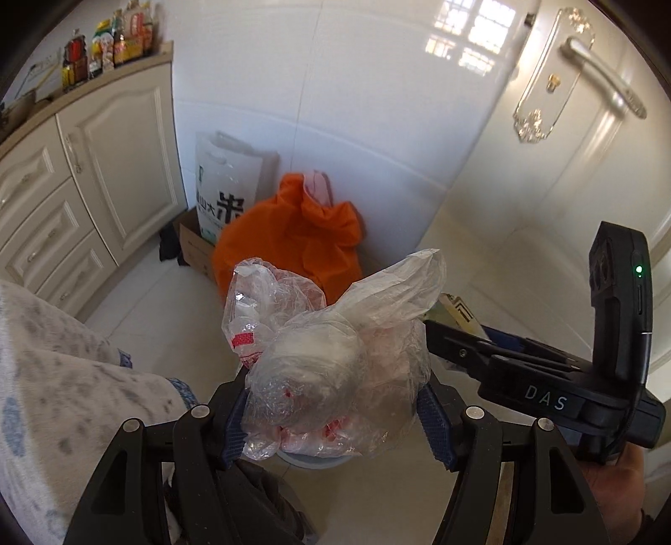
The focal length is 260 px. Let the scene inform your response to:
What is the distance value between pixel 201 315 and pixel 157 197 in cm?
50.6

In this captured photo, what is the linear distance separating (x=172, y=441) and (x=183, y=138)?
3.291ft

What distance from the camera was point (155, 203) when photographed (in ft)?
2.683

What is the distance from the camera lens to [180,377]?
0.721 m

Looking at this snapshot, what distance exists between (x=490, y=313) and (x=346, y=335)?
47.3 cm

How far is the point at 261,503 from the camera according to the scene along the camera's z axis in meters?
0.256

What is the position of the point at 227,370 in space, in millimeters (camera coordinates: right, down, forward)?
(-349, 248, 775)

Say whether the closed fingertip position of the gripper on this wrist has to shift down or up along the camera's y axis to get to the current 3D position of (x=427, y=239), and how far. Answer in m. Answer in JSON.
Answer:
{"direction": "up", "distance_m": 0.128}

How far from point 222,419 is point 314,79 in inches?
23.31

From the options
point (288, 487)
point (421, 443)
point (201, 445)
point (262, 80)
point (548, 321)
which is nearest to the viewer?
point (201, 445)

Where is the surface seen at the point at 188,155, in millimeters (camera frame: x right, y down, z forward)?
(-538, -504, 760)

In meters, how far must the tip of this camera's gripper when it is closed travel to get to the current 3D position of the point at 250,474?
0.316

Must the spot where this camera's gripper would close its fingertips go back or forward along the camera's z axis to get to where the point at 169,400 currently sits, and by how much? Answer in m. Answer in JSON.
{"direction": "forward", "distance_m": 0.105}

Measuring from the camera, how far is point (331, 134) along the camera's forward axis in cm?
50.2

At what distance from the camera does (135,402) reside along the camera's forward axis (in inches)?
7.03

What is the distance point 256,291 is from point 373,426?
82 millimetres

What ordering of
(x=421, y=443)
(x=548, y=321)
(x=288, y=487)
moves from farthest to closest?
(x=421, y=443) → (x=288, y=487) → (x=548, y=321)

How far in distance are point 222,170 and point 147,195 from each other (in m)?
0.458

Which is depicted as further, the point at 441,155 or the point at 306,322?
the point at 441,155

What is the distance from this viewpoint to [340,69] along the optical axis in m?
0.377

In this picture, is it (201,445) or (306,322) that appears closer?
(201,445)

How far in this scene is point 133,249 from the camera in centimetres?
82.4

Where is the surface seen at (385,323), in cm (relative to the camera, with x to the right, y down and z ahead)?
(2.0, 1.2, 10.7)

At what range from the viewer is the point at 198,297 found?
0.884 m

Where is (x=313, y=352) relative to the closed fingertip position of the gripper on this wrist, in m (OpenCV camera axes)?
(-0.007, -0.014, -0.041)

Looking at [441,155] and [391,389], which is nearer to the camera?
[391,389]

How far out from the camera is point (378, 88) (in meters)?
0.379
